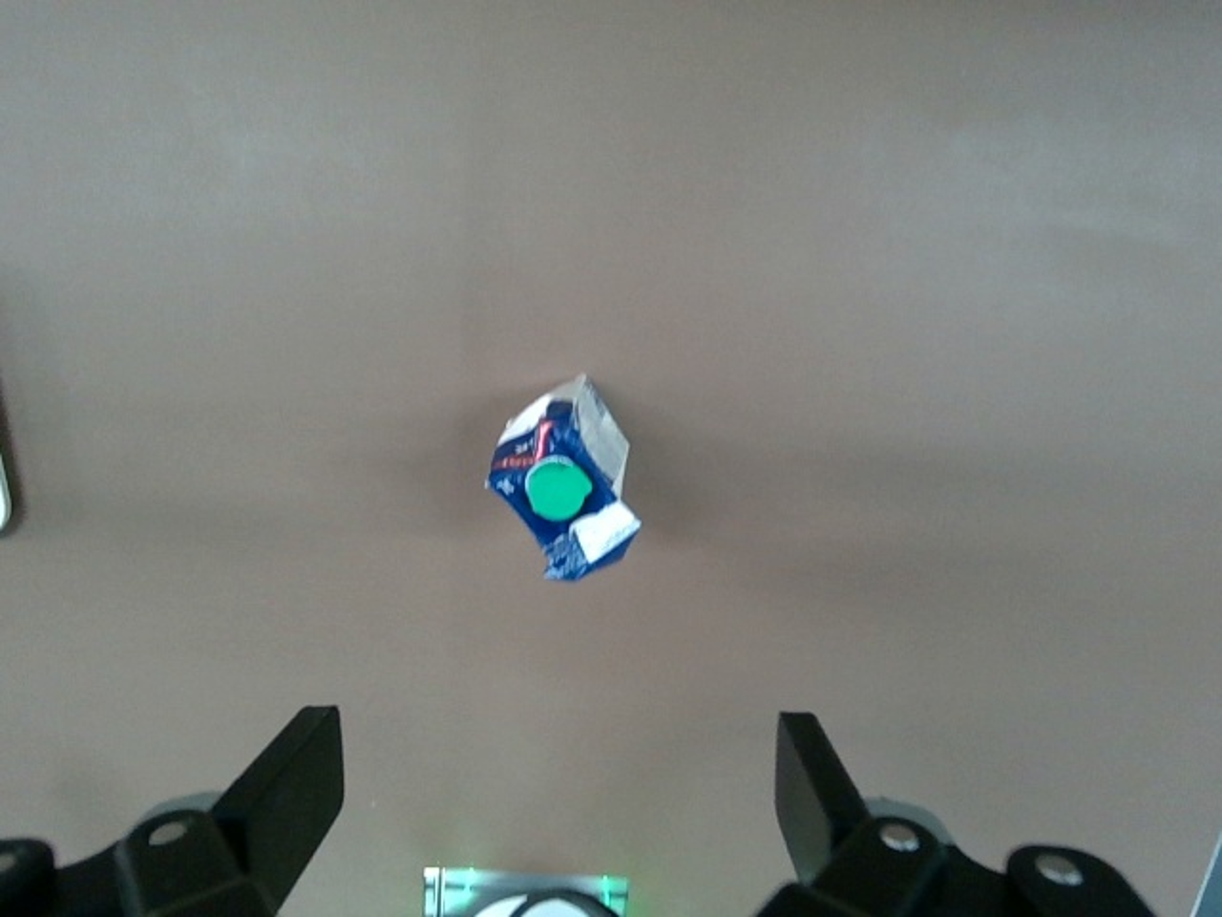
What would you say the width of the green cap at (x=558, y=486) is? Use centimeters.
3.4 centimeters.

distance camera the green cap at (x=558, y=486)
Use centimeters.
39.6 centimeters.

